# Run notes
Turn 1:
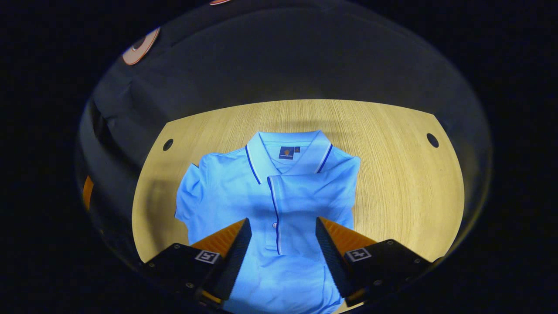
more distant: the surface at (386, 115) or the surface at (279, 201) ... the surface at (386, 115)
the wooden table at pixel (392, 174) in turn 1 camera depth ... 21.2 centimetres
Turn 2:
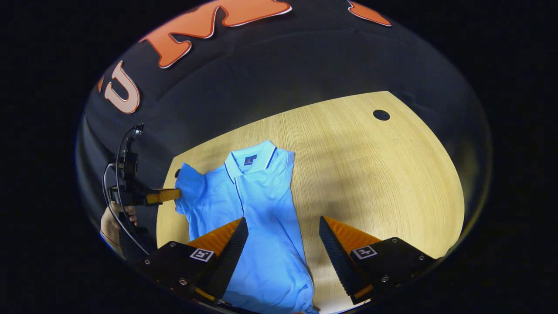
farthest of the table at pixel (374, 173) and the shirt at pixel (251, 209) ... the shirt
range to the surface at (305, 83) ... 35.7 centimetres
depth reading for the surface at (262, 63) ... 27.2 centimetres
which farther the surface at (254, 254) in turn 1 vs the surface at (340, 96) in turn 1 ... the surface at (340, 96) in turn 1
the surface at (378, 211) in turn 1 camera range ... 18.3 centimetres
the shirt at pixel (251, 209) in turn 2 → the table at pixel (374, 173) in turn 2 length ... 28.7 centimetres
